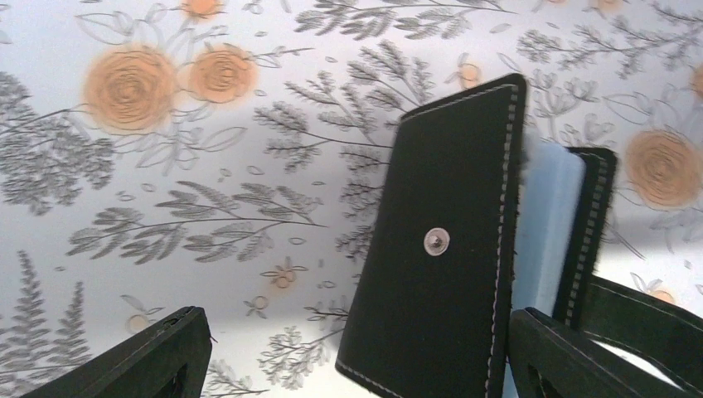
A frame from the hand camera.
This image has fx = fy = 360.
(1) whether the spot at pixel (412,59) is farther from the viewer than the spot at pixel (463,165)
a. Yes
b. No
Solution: a
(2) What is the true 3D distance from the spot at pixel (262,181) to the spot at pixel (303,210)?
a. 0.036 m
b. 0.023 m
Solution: b
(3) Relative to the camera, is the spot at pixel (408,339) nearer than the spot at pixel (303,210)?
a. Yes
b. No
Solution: a
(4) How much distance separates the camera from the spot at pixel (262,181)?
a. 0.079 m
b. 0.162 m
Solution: b
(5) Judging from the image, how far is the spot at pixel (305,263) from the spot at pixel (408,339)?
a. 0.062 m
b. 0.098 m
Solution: a
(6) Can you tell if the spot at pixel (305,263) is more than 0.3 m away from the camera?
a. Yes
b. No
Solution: b
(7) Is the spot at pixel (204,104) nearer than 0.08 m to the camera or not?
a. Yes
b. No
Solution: b
